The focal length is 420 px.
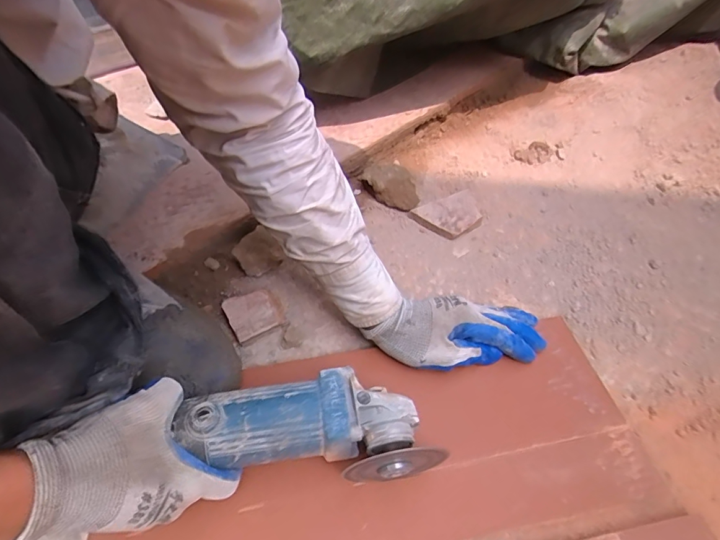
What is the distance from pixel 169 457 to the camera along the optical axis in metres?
0.302

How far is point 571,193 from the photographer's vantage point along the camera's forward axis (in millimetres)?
652

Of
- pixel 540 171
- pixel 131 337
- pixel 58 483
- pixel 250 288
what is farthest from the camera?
pixel 540 171

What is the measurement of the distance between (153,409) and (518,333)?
34.7cm

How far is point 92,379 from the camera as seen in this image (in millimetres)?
322

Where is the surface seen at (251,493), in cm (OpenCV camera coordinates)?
(-9.7, 20.0, 37.4)

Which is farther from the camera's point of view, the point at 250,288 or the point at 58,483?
the point at 250,288

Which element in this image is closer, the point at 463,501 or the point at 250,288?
the point at 463,501

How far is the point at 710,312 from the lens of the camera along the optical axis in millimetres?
519

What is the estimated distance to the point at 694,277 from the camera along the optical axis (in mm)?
573

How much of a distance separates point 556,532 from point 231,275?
44.0cm

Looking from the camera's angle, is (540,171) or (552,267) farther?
(540,171)

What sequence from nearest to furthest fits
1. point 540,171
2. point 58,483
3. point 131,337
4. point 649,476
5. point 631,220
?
point 58,483, point 131,337, point 649,476, point 631,220, point 540,171

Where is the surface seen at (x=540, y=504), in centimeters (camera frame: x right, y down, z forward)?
(15.8, 20.6, 36.8)

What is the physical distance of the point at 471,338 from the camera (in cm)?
43.1

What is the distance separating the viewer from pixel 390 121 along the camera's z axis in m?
0.704

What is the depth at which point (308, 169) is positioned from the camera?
36.7 cm

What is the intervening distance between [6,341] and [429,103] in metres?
0.704

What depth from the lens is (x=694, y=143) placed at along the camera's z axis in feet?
2.550

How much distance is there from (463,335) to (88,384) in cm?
33.3

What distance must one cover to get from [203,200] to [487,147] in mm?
483

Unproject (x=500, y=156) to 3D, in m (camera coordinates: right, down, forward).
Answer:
(0.242, -0.194, 0.718)

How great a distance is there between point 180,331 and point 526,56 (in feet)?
2.838
